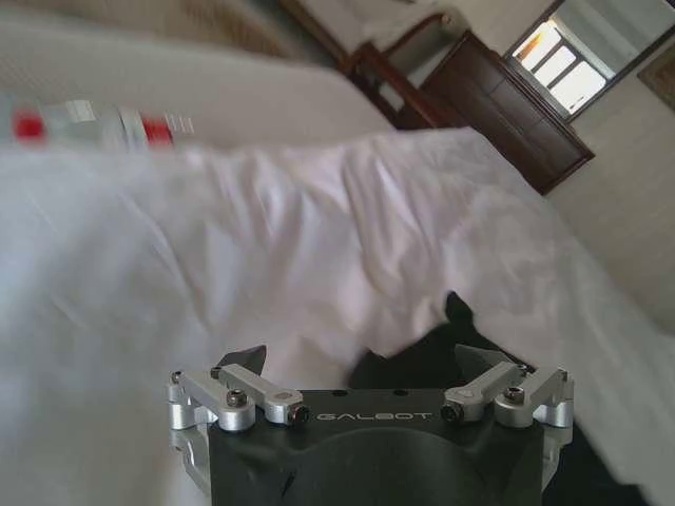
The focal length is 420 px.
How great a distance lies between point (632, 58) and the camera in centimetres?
274.1

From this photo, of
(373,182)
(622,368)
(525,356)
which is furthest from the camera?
(622,368)

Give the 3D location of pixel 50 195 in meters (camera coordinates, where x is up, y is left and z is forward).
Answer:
(0.031, 0.141, 0.200)

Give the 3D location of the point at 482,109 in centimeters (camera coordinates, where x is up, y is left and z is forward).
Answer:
(101.7, -96.9, 280.6)

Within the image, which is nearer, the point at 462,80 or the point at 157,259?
the point at 157,259

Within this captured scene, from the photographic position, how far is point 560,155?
2.703m

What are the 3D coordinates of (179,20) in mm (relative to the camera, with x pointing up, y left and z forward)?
(1174, 784, 2027)

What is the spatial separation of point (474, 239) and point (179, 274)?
1.639 feet

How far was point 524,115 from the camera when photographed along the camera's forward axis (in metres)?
2.721

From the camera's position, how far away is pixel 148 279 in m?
0.211

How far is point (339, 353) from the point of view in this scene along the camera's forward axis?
0.299 meters

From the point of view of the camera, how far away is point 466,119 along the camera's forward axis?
2863 millimetres

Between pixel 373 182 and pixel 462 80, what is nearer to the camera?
pixel 373 182

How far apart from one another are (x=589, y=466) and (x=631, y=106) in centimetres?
324.8

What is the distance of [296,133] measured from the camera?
92.0cm

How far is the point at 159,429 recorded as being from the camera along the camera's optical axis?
0.616 ft

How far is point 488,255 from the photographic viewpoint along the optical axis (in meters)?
0.628

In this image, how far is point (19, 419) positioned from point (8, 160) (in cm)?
13.6

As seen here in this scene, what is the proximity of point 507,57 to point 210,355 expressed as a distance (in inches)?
135.22

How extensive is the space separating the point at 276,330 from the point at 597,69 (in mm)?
3416

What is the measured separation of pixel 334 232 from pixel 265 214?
0.267ft

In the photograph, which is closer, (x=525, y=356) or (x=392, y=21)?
(x=525, y=356)

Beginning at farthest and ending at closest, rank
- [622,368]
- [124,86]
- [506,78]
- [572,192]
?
[572,192]
[506,78]
[622,368]
[124,86]
